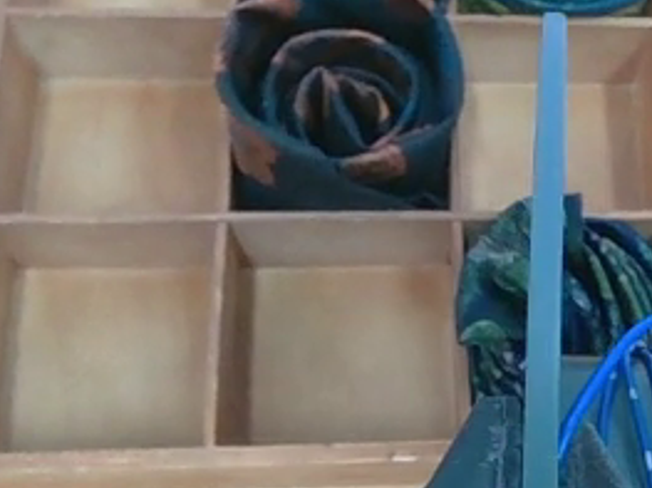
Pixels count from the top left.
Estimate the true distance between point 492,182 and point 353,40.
0.082m
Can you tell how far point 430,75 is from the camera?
0.406m
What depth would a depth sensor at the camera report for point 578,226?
0.363m
